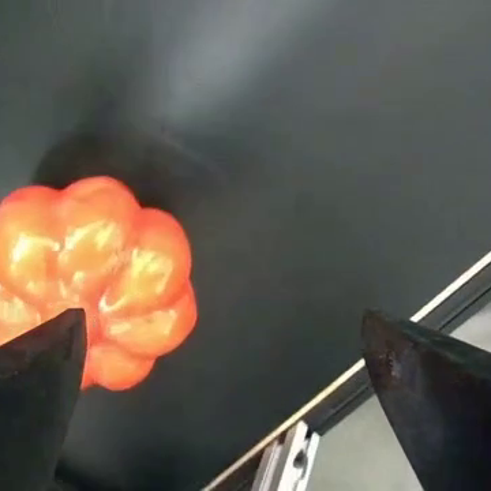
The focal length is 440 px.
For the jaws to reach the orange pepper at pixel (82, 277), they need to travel 41 millimeters left, 3 millimeters up and 24 millimeters forward.
